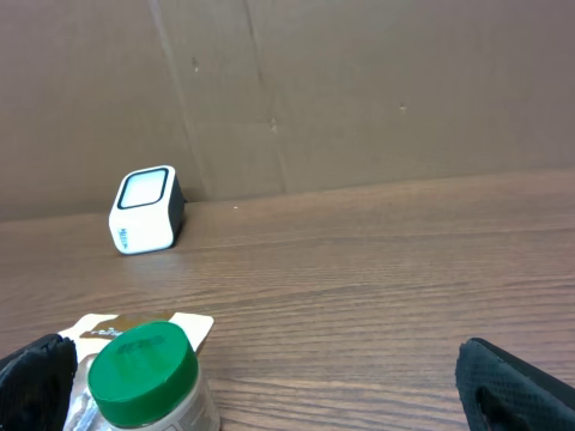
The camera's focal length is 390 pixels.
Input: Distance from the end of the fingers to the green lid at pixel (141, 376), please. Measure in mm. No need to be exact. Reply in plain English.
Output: 151 millimeters from the fingertips.
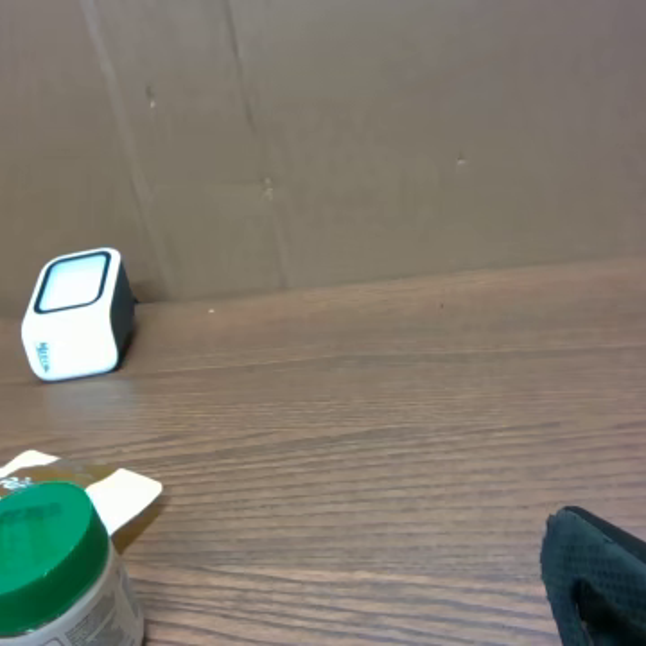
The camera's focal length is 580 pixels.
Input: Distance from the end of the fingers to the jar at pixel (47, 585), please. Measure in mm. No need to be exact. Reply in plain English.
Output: 180 millimeters from the fingertips.
